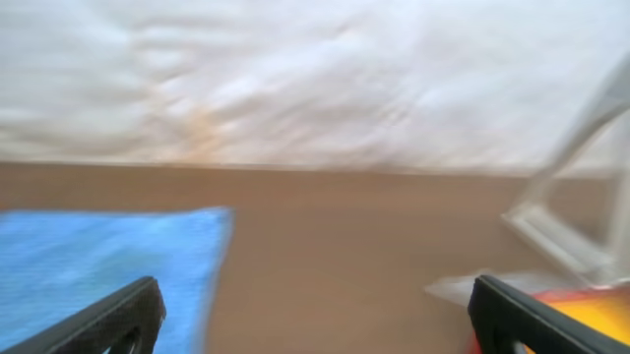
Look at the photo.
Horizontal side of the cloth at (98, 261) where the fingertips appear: right
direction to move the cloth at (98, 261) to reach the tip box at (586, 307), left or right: right
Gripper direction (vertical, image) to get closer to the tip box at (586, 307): down.
